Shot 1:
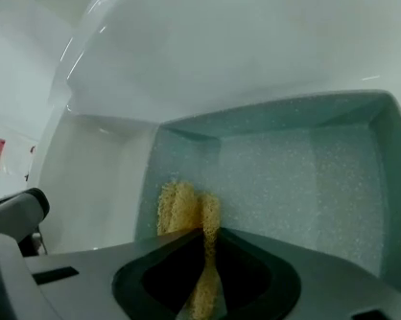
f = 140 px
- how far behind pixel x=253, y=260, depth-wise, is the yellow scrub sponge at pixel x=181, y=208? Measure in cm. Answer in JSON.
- {"answer_cm": 4.8}
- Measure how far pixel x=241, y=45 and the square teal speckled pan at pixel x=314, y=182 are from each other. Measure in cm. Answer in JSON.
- {"answer_cm": 11.5}
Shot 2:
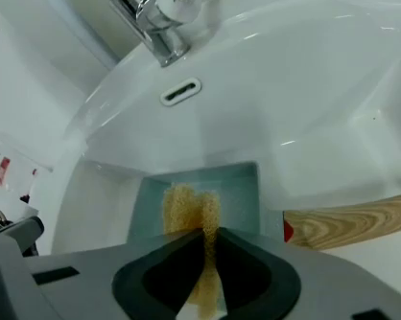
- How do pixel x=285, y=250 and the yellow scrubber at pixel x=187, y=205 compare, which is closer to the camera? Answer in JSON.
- {"answer": "pixel x=285, y=250"}
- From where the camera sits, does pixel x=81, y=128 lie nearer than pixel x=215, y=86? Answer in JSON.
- {"answer": false}
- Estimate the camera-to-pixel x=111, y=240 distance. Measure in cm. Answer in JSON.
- {"answer_cm": 27.4}
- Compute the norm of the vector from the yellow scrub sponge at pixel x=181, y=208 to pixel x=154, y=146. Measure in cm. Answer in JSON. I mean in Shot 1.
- {"answer_cm": 6.2}
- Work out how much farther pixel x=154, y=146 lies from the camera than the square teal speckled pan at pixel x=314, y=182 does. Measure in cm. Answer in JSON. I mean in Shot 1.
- {"answer_cm": 4.6}
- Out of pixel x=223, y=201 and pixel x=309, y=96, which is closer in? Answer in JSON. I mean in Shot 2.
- {"answer": "pixel x=309, y=96"}
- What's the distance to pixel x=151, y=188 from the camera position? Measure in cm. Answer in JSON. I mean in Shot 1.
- {"answer_cm": 12.7}
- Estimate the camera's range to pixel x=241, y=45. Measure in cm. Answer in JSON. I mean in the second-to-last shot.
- {"answer_cm": 8.7}
